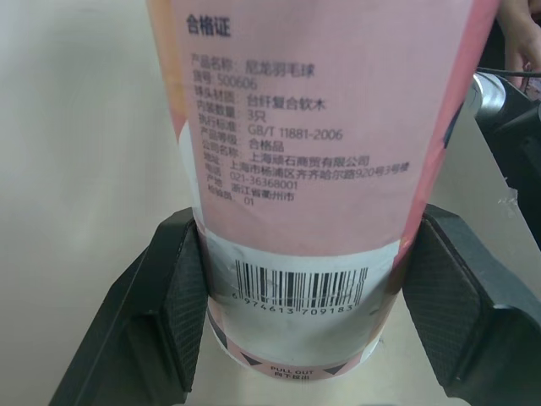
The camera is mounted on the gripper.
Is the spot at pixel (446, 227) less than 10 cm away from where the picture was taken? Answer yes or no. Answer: yes
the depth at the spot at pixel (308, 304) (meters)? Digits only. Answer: 0.068
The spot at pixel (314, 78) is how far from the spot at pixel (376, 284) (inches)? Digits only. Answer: 1.7
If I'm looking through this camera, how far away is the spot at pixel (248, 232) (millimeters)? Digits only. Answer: 61
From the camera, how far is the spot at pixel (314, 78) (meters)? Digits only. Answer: 0.049
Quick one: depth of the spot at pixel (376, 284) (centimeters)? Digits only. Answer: 6.9
